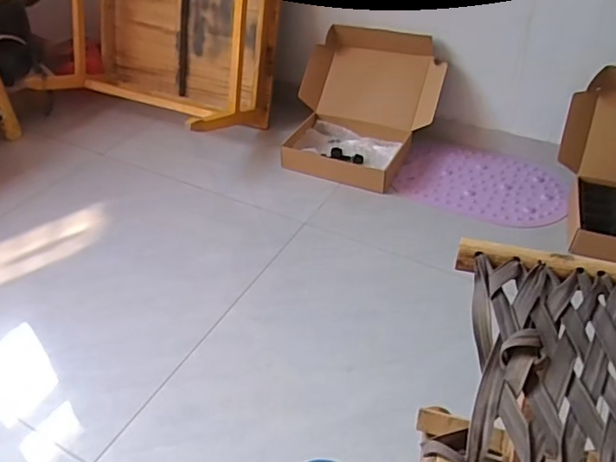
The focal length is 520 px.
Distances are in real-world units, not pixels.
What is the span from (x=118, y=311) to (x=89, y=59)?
1241 millimetres

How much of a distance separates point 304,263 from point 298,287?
90 millimetres

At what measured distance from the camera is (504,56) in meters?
1.76

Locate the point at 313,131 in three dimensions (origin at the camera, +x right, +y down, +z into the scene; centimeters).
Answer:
(2.0, -36.4, 189.5)

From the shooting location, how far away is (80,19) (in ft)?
6.49

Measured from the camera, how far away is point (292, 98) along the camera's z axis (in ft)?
6.32

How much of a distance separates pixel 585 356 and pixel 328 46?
5.474 feet

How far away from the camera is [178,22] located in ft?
6.40

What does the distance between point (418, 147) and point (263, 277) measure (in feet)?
2.82

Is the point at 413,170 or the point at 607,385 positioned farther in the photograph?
the point at 413,170

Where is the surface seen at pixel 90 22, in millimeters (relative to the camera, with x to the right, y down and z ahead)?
(-844, -807, 2017)

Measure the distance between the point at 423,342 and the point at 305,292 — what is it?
326 millimetres

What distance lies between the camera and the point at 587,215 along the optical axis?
1.51 m

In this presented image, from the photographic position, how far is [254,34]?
1.80 m

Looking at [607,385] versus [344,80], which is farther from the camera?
[344,80]

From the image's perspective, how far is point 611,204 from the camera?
1.49m

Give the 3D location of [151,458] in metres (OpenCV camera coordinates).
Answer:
(-0.289, 0.420, 0.963)

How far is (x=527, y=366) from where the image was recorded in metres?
0.38

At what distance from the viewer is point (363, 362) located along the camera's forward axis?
3.693 ft

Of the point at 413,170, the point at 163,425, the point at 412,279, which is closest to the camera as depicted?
the point at 163,425

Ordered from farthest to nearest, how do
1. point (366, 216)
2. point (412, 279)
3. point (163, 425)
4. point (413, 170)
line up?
point (413, 170)
point (366, 216)
point (412, 279)
point (163, 425)

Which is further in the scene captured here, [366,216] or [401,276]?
[366,216]

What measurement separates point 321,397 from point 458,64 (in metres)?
1.33
